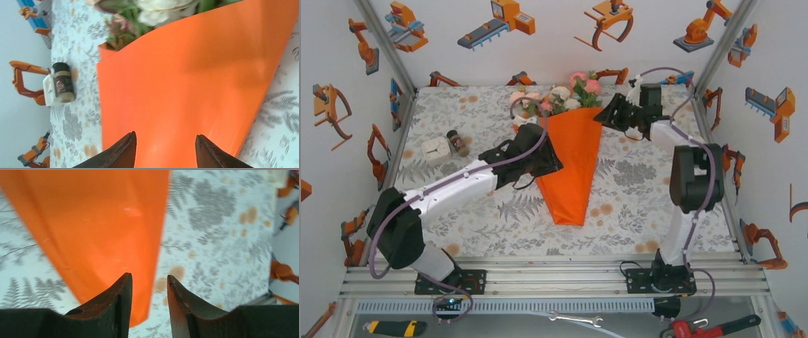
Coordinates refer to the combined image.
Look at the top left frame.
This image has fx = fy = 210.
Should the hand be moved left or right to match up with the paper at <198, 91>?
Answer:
Right.
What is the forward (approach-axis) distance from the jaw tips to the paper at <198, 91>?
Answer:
6.9 cm.
